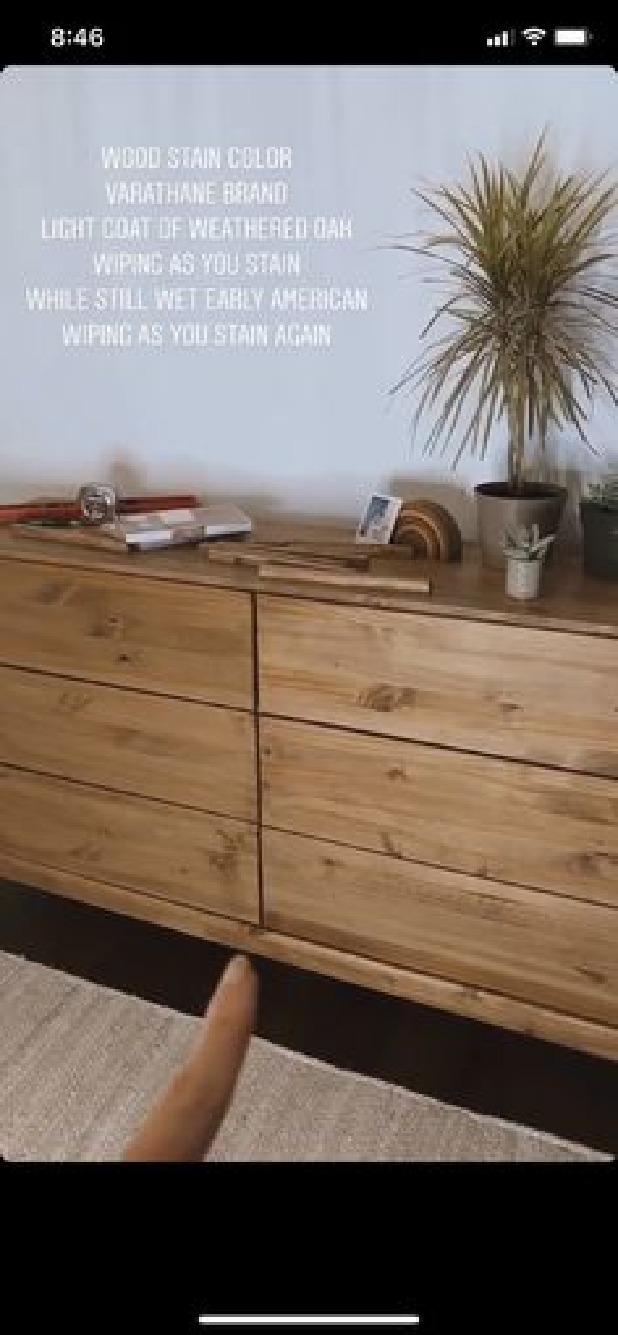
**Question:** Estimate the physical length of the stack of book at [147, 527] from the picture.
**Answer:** 0.46m.

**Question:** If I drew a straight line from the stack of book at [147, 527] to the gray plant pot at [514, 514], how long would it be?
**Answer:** 0.74m.

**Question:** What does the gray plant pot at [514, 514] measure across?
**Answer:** 0.15m.

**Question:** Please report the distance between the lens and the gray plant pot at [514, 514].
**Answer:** 2.56m.

